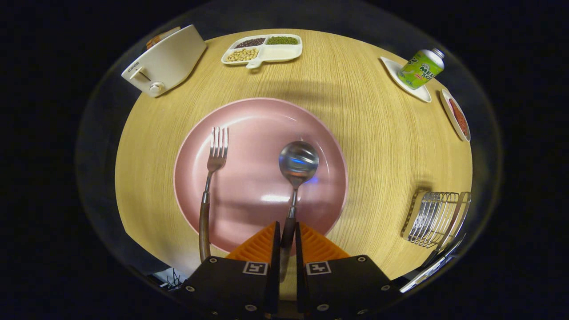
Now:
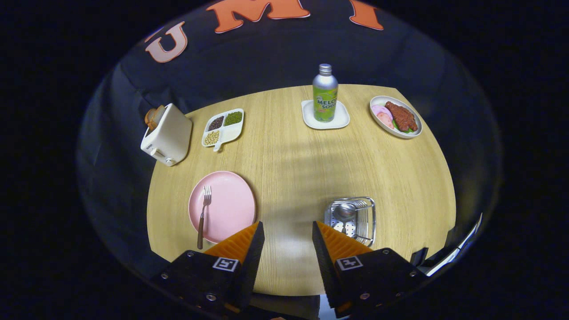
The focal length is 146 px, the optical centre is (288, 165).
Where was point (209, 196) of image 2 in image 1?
[221, 151]
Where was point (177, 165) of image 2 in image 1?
[166, 93]
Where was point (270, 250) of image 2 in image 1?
hidden
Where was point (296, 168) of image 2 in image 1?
[392, 129]
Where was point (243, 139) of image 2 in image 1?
[302, 64]
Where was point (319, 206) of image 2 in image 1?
[410, 192]
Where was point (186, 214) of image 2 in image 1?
[169, 175]
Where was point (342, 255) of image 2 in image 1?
on the gripper
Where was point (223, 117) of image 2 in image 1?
[263, 38]
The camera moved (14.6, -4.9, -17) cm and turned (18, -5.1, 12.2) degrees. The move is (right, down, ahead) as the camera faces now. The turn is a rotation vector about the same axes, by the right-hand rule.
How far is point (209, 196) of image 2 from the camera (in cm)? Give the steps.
Match in image 1: (221, 151)
Lens distortion: too large to triangulate
Estimated depth ≈ 34.2 cm
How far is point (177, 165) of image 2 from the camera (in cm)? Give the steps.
Match in image 1: (166, 93)
Lens distortion: too large to triangulate
Estimated depth ≈ 42.9 cm
